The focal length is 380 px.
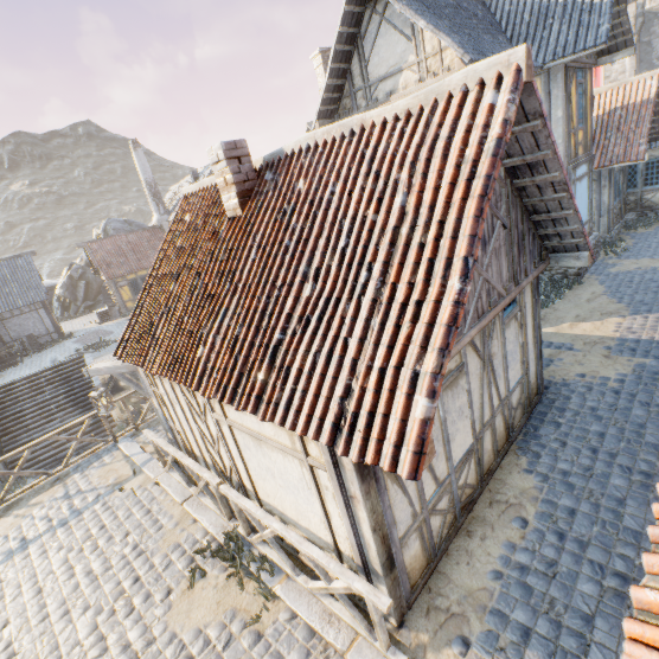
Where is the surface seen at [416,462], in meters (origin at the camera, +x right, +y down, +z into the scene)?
(0.70, 1.07, 3.04)

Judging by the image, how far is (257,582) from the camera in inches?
226

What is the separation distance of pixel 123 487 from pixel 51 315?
22.9 metres

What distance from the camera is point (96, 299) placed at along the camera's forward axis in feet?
116

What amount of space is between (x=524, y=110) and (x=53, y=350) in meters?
28.1

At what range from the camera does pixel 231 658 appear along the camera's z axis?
193 inches

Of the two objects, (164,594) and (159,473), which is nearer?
(164,594)

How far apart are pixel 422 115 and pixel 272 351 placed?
3425 millimetres

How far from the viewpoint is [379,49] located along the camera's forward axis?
34.0ft

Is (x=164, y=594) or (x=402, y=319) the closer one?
(x=402, y=319)

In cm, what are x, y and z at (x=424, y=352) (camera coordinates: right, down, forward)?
(85, 21, 338)

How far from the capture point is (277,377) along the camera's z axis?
15.0ft

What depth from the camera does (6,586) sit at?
6.94 m

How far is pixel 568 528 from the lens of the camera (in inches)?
213

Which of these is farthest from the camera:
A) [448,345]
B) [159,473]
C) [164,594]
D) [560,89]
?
[560,89]

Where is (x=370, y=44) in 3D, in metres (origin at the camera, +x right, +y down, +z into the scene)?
(1.12, -7.83, 10.49)

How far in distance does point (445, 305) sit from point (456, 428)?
2813 millimetres

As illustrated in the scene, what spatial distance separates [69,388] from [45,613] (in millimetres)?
16410

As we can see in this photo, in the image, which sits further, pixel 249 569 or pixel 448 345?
pixel 249 569

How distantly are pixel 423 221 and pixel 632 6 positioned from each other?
5549 cm

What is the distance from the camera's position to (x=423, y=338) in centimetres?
340

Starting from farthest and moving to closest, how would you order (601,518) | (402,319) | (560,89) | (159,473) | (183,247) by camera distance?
(560,89)
(159,473)
(183,247)
(601,518)
(402,319)

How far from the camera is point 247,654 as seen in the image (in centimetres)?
488
